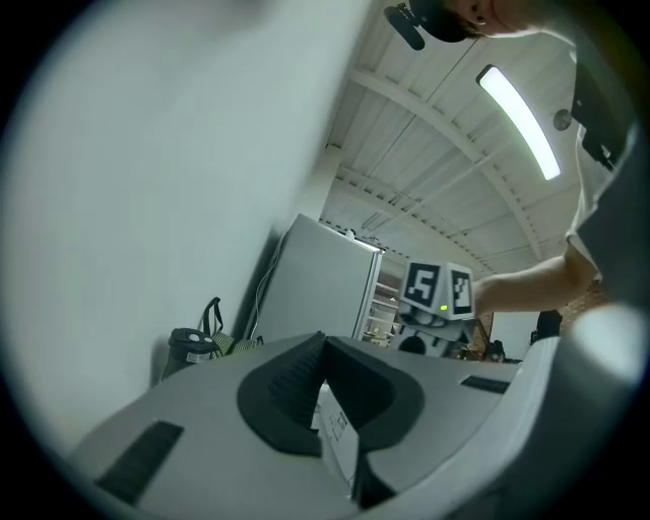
Operator: Find which of point (427, 132) and point (364, 187) lies farther from the camera. Return JSON.
Robot: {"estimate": "point (364, 187)"}
Operator: Find which of point (334, 317) and point (203, 207) lies farther from the camera. Return JSON.
Robot: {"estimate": "point (334, 317)"}
Operator: Find which of point (338, 327) and point (269, 200) lies farther from the camera. Return JSON.
Robot: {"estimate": "point (338, 327)"}
Operator: Please tell me the depth of point (368, 154) as seen from the camera. I need it in cm. Return JSON.
Robot: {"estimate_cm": 179.3}
